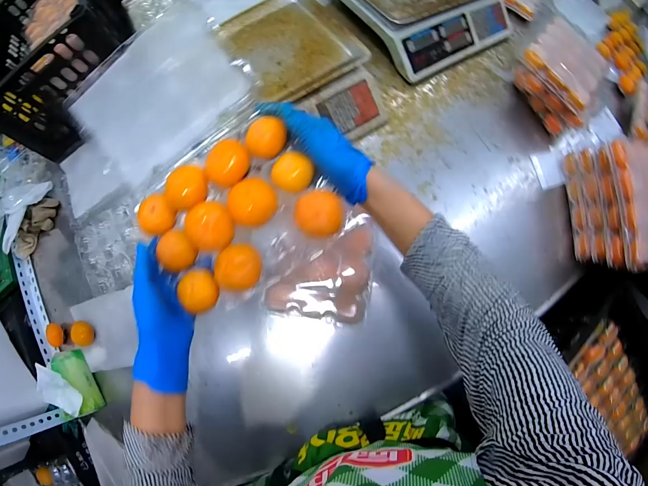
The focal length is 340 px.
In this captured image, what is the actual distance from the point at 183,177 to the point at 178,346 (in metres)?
0.188

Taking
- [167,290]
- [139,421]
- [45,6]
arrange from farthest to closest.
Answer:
[45,6] → [167,290] → [139,421]

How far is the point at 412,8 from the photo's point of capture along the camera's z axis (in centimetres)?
52.8

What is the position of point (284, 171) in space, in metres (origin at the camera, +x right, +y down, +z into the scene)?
(-0.042, -0.076, 0.362)

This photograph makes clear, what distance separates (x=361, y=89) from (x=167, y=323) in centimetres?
47.3

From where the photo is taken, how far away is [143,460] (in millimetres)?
268

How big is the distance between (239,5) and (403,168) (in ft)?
1.809

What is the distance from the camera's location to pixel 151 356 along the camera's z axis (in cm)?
31.1

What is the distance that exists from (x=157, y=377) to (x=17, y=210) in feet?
2.134

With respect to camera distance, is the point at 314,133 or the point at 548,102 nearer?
the point at 314,133

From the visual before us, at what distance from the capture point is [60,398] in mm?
481

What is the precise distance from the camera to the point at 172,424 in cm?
30.6

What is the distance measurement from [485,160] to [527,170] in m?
0.099

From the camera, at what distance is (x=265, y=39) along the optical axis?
54.0 centimetres

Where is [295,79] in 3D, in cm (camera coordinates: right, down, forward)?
(-4.3, -27.0, 52.0)

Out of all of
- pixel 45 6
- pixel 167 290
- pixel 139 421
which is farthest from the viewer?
pixel 45 6

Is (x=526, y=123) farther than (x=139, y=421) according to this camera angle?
Yes

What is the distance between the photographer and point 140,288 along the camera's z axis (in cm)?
32.1

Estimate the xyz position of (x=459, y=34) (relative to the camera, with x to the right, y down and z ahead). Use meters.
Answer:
(0.296, -0.427, 0.581)

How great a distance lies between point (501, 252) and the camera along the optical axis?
1.889 feet

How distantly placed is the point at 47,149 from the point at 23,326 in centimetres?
45.6

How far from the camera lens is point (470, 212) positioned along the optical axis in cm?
57.6

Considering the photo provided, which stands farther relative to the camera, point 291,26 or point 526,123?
point 526,123
